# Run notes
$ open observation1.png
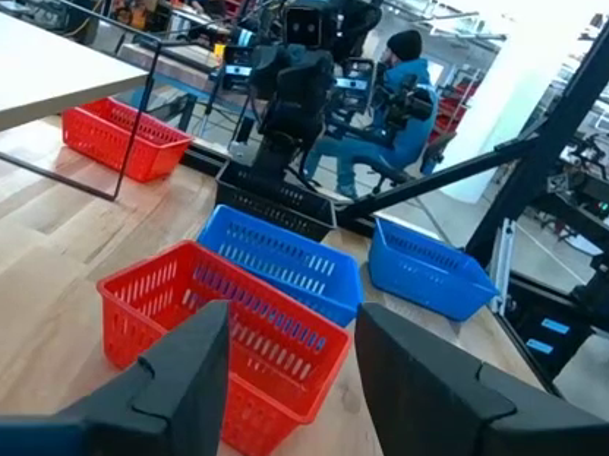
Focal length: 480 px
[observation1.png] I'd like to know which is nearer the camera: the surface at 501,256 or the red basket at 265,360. the red basket at 265,360
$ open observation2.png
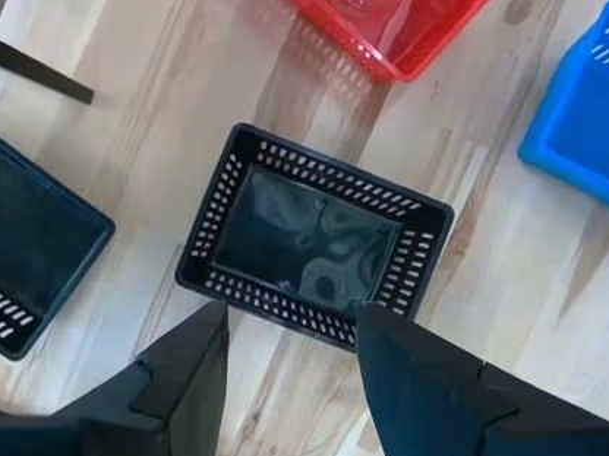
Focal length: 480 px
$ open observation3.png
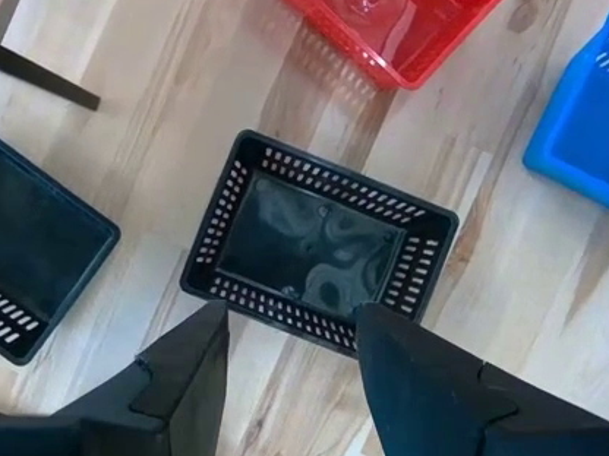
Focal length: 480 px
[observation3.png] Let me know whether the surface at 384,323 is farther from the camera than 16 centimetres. no
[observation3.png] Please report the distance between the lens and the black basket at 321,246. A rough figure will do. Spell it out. thirty-seven centimetres
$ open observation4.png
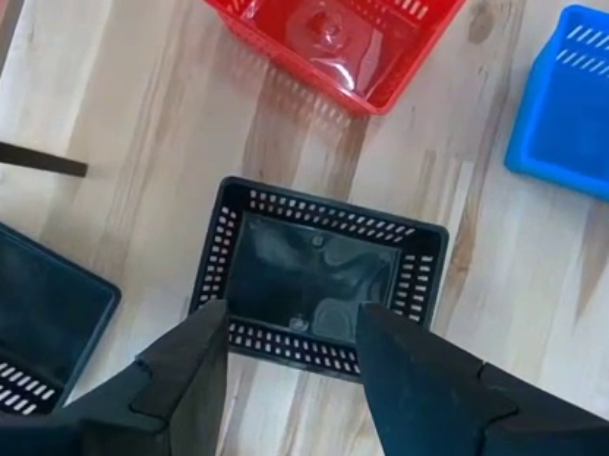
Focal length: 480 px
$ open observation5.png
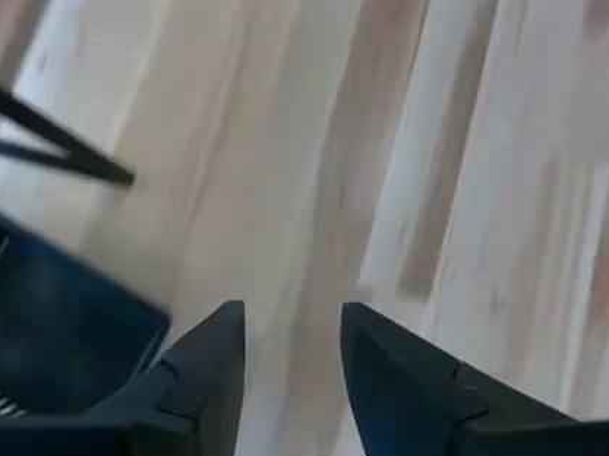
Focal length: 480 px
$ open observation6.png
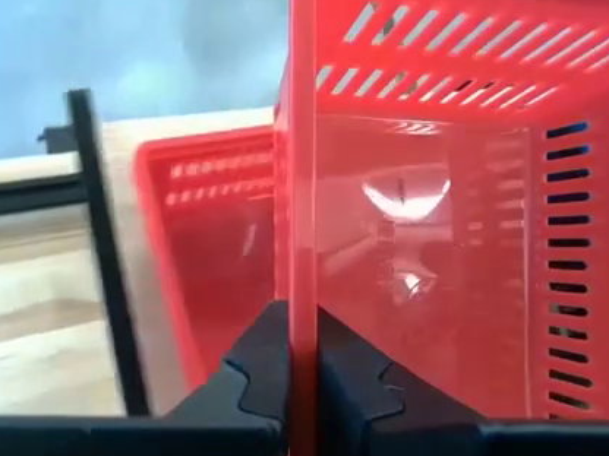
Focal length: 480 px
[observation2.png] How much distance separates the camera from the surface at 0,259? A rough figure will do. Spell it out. thirty-four centimetres
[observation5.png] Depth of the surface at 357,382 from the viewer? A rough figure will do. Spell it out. nine centimetres
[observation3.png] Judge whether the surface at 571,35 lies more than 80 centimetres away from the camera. no
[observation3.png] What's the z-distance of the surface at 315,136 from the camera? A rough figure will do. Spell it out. thirty-seven centimetres
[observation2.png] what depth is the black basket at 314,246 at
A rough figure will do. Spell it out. thirty-seven centimetres
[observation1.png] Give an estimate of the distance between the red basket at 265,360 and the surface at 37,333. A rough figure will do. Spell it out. seventeen centimetres
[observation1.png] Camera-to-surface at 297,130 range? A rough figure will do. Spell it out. seventy-two centimetres
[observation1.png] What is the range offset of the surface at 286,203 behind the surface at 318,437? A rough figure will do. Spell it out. thirty-six centimetres
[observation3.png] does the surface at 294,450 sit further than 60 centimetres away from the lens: no
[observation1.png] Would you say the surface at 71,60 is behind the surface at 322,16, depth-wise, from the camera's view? no
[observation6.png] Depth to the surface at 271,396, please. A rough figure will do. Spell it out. six centimetres
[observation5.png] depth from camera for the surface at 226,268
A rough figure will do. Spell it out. thirty centimetres
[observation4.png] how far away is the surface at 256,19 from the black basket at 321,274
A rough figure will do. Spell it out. twenty-one centimetres
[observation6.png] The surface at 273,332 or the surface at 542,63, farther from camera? the surface at 542,63
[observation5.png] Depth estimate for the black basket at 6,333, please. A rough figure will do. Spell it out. twenty-nine centimetres
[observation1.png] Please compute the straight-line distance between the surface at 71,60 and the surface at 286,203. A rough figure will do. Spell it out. thirty-seven centimetres
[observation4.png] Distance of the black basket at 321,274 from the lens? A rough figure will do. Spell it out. thirty-seven centimetres
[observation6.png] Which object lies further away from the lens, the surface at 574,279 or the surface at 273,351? the surface at 574,279
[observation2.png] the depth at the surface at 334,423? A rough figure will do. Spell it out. thirty-eight centimetres
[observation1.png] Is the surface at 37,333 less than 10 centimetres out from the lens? no
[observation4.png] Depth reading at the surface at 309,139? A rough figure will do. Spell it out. thirty-eight centimetres
